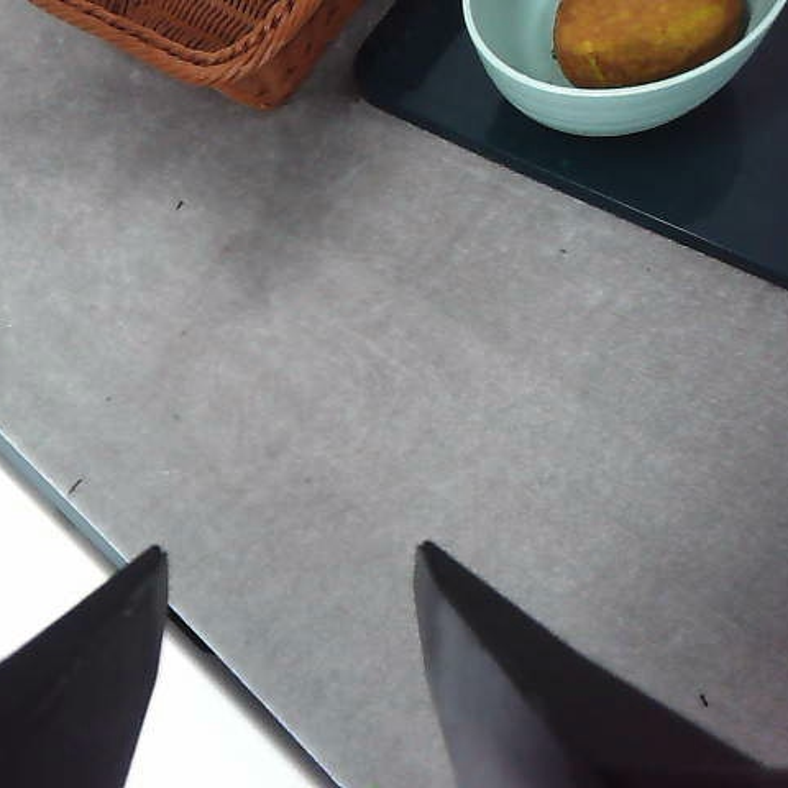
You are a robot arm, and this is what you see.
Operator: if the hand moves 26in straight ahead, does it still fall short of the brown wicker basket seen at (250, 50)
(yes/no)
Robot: No
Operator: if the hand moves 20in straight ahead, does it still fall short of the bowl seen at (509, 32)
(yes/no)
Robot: No
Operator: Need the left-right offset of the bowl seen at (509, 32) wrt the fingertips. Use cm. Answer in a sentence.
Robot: Measured left/right from the fingertips, the bowl seen at (509, 32) sits 10.0cm right.
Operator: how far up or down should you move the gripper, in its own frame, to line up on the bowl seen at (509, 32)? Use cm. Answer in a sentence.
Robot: The up/down move of the end effector in its own frame that lines it up with the bowl seen at (509, 32) is 10.2cm up.
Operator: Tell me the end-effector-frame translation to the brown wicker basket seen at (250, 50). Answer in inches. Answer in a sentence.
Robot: The hand-frame displacement from the fingertips to the brown wicker basket seen at (250, 50) is 0.7in left, 3.7in up and 10.3in forward.
